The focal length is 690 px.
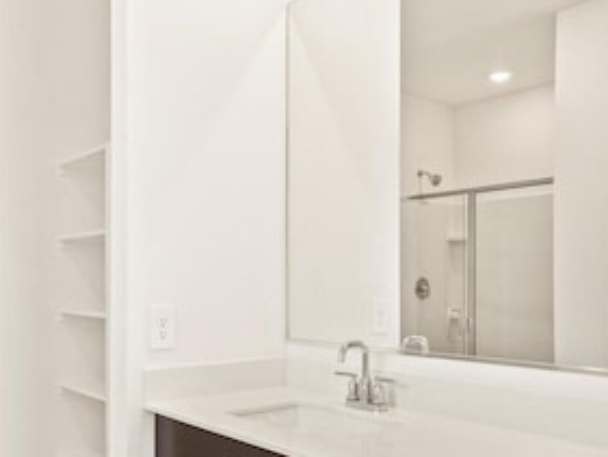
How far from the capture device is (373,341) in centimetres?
210

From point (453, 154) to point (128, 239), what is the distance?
3.13 feet

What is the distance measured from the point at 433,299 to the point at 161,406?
0.84 m

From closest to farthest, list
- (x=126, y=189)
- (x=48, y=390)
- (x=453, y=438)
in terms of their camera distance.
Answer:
1. (x=453, y=438)
2. (x=126, y=189)
3. (x=48, y=390)

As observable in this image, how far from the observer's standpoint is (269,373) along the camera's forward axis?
2288 millimetres

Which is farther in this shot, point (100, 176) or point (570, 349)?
point (100, 176)

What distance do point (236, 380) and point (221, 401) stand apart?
0.17 meters

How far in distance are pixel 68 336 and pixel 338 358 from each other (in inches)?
65.7

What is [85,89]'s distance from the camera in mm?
3453

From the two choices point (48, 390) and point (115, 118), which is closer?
point (115, 118)

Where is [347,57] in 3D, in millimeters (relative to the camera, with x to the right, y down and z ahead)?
(138, -536, 2250)

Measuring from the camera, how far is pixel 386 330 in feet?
6.81

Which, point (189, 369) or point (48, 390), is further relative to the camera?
point (48, 390)

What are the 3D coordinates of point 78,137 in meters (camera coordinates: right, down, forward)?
(-1.09, -0.43, 3.41)

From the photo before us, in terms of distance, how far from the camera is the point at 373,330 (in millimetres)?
2111

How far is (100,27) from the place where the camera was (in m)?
3.50

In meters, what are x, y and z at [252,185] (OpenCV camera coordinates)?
(-0.17, -0.14, 2.31)

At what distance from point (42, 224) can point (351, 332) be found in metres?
1.79

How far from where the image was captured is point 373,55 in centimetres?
218

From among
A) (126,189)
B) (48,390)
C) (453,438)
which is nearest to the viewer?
(453,438)

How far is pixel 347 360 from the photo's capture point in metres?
2.13

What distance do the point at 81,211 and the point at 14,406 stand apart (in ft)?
3.10

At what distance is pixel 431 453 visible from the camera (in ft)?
4.75
